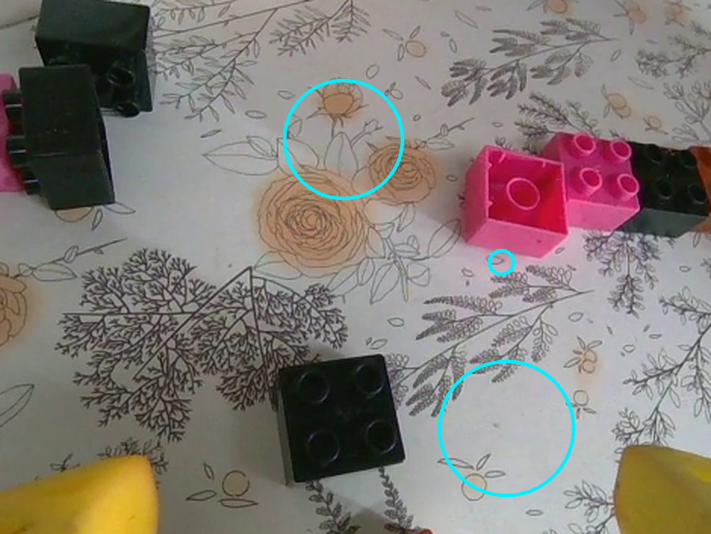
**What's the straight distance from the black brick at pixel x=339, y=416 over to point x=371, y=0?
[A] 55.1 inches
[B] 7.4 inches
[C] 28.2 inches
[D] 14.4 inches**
B

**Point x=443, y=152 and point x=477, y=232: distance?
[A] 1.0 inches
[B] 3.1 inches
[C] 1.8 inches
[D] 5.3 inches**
C

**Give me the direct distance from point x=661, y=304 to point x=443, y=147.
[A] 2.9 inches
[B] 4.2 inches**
B

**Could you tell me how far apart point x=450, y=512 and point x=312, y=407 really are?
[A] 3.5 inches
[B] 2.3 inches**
B

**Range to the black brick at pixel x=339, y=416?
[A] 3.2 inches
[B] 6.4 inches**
B

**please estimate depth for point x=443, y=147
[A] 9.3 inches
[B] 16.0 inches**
A

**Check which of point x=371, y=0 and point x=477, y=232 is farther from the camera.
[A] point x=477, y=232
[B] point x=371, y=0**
B

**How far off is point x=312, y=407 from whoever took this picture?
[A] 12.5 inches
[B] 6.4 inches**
B

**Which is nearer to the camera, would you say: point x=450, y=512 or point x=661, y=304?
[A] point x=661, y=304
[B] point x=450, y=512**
B

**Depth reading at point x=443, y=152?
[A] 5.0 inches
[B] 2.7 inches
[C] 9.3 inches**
C

